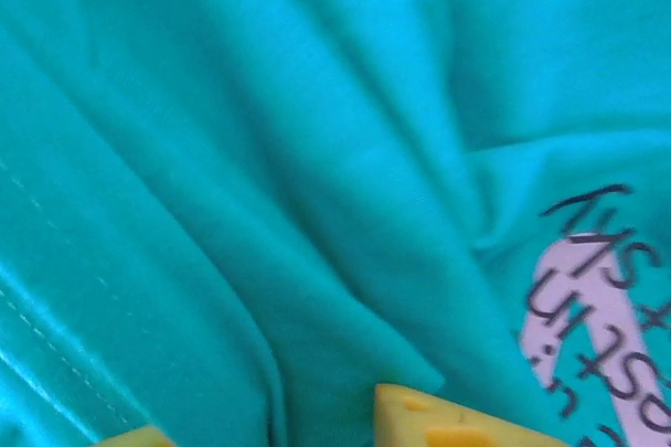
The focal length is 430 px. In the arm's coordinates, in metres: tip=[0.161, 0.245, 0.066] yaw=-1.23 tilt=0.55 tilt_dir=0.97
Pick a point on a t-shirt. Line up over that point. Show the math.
T-shirt: at (242, 200)
Spot straight below the gripper: (324, 407)
Gap right in the picture ≈ -0.013 m
Gap up in the picture ≈ 0.045 m
Picture right, in the arm's axes = (cos(yaw), sin(yaw)) = (cos(-1.23), sin(-1.23)) = (0.334, -0.942)
Picture up, in the arm's axes = (-sin(yaw), cos(yaw)) = (0.942, 0.334)
Move = gap right * picture right + gap up * picture up = -0.013 * (0.334, -0.942) + 0.045 * (0.942, 0.334) = (0.038, 0.027) m
New position = tip + move = (0.161, 0.245) + (0.038, 0.027) = (0.199, 0.272) m
Distance to move = sqrt(0.038^2 + 0.027^2) = 0.047 m
Lined up already (within 0.02 m)? 0.047 >= 0.02, so no
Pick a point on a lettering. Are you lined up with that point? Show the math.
Lettering: at (599, 311)
Spot straight below the gripper: (324, 407)
Gap right in the picture ≈ 0.064 m
Gap up in the picture ≈ 0.016 m
Picture right, in the arm's axes = (cos(yaw), sin(yaw)) = (cos(-1.23), sin(-1.23)) = (0.334, -0.942)
Picture up, in the arm's axes = (-sin(yaw), cos(yaw)) = (0.942, 0.334)
Move = gap right * picture right + gap up * picture up = 0.064 * (0.334, -0.942) + 0.016 * (0.942, 0.334) = (0.036, -0.055) m
New position = tip + move = (0.161, 0.245) + (0.036, -0.055) = (0.197, 0.190) m
Distance to move = sqrt(0.036^2 + (-0.055)^2) = 0.066 m
Lined up (within 0.02 m)? 0.066 >= 0.02, so no
